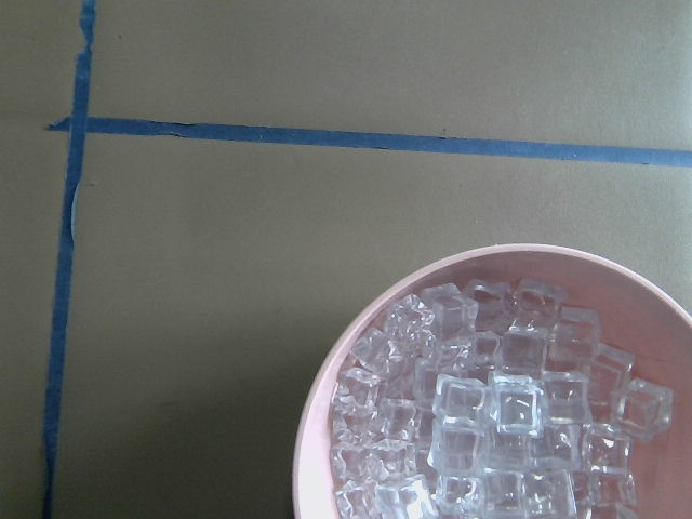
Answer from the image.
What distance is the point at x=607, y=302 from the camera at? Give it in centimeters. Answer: approximately 25.3 cm
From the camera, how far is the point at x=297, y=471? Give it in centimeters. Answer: approximately 21.2 cm
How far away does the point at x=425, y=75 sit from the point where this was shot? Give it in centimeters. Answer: approximately 32.3 cm
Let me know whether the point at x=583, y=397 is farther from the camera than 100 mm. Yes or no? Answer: yes
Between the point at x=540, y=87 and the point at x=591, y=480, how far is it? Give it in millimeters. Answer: approximately 236 mm
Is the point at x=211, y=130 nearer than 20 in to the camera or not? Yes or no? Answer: yes
